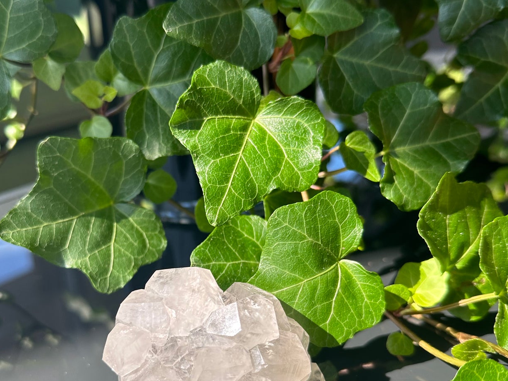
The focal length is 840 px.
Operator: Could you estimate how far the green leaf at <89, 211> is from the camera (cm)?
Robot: 24.5
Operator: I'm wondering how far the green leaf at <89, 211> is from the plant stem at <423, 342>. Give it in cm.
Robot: 10.3
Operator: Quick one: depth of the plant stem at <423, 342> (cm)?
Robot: 23.7
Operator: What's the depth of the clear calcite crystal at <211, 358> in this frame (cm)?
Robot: 21.3
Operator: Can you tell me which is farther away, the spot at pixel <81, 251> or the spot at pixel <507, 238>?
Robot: spot at pixel <81, 251>
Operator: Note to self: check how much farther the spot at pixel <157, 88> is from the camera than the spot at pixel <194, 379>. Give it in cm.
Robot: 3.8
